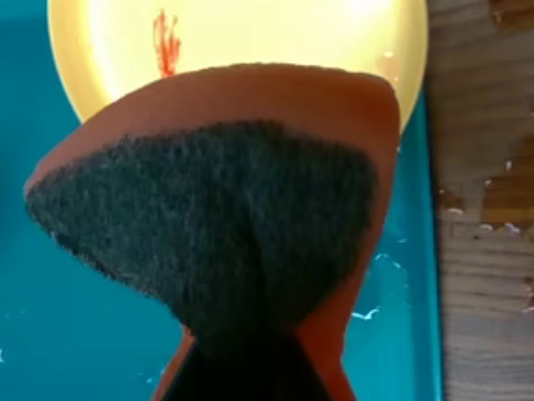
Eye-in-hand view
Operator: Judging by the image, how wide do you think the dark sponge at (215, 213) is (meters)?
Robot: Roughly 0.035 m.
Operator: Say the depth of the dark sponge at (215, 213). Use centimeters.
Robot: Roughly 8.2 cm.
